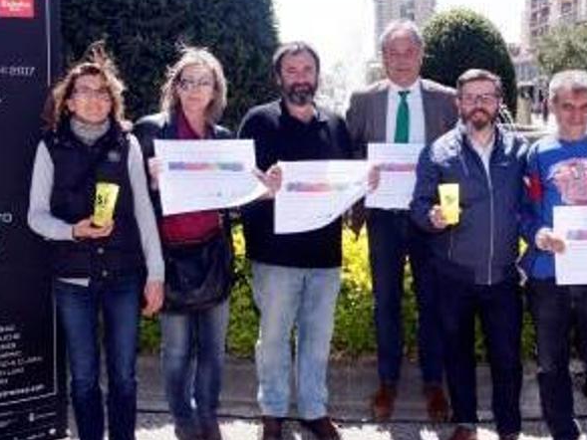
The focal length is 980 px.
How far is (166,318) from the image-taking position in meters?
5.03

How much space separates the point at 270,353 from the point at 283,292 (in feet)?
1.22

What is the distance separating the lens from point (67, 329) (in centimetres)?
469

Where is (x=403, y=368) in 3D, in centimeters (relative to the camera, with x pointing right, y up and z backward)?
(69, -94, -615)

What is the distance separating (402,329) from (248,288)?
1.06 m

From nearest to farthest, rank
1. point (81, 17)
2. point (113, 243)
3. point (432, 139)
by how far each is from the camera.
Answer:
point (113, 243) → point (432, 139) → point (81, 17)

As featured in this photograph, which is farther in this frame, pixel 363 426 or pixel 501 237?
pixel 363 426

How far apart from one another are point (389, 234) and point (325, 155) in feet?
2.32

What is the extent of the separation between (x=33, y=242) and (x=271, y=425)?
1.63 m

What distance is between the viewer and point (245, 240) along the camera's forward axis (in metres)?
5.34

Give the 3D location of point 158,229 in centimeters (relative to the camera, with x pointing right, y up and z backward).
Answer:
(-66, -5, -488)

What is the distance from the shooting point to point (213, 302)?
16.4 feet

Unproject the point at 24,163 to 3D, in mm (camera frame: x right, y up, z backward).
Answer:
(-1328, 279, -4945)

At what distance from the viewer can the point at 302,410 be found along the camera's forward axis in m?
5.54

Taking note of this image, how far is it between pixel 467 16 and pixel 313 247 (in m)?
7.73

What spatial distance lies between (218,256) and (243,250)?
4.97 ft

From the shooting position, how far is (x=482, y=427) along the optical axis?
5.79 meters

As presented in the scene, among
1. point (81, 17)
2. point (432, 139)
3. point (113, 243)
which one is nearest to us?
point (113, 243)

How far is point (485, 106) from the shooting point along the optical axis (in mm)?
4766

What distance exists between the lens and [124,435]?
4893mm

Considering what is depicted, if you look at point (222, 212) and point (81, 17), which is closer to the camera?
point (222, 212)

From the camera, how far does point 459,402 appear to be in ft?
16.9

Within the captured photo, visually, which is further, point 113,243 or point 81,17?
point 81,17
